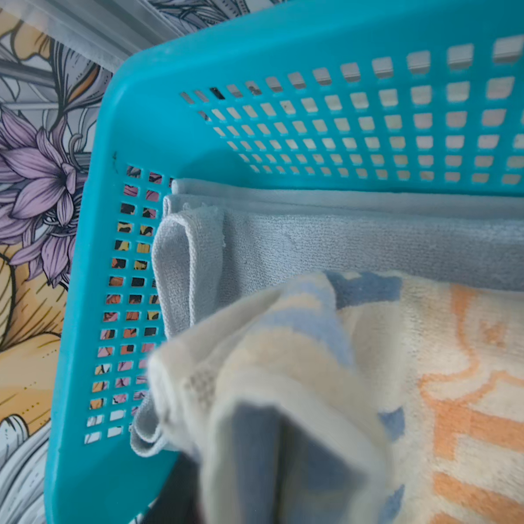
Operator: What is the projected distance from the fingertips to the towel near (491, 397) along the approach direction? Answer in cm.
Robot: 0.9 cm
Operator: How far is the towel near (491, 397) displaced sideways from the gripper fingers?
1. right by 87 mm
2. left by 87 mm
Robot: 1
